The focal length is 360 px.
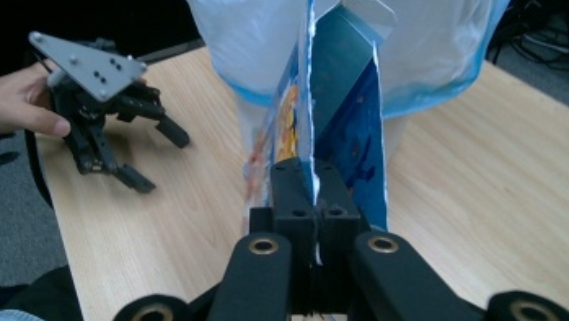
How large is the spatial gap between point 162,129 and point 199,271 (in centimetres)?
17.0

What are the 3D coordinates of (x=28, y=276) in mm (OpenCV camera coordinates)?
(-731, 331, 974)

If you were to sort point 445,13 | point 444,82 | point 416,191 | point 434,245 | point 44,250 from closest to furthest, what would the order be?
point 445,13
point 444,82
point 434,245
point 416,191
point 44,250

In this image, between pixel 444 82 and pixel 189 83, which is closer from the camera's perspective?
pixel 444 82

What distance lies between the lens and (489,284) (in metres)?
0.319

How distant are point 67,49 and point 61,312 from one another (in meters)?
0.266

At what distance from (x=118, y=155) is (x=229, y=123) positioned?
13.7cm

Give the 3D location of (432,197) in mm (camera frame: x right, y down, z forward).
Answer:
(155, 39, 377)

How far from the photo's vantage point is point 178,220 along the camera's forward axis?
353mm

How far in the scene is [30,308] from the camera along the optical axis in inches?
14.06

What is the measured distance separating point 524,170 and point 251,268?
1.430 feet

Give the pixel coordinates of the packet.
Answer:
[349,105]

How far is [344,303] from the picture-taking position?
80 millimetres

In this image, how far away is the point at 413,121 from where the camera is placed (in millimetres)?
451

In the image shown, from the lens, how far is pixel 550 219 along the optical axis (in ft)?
1.191

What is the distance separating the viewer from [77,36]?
4.274 feet

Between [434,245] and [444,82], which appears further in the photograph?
[434,245]

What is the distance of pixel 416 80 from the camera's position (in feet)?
0.801
